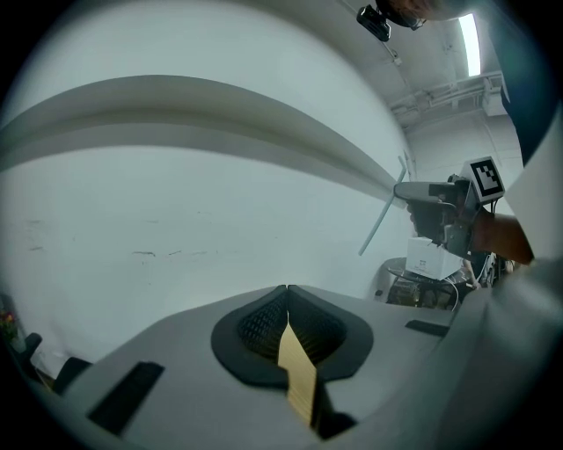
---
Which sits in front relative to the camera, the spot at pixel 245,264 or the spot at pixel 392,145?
the spot at pixel 245,264
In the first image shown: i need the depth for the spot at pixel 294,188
0.568 meters
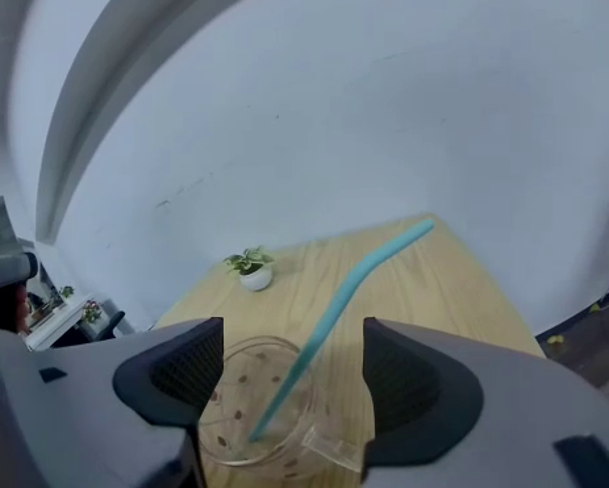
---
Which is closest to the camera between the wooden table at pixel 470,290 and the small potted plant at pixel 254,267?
the wooden table
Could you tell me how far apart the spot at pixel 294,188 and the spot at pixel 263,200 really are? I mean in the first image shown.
0.157 meters
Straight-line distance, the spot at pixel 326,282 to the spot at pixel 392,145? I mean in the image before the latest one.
1.512 meters
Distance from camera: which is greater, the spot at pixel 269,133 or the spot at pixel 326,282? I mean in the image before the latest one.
the spot at pixel 326,282
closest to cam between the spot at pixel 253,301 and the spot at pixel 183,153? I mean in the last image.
the spot at pixel 253,301
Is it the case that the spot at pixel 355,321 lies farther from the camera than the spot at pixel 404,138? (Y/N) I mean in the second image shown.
N
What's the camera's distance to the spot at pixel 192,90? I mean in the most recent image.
0.355 meters
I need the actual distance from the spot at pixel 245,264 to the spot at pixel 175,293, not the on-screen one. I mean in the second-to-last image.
0.267 meters
